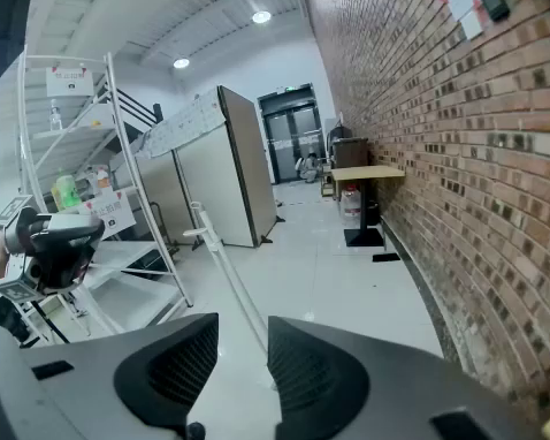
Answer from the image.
farther one between point (311,316) and point (338,187): point (338,187)
point (105,191) depth estimate (metres): 0.73
point (335,131) z distance from camera (metres): 3.35
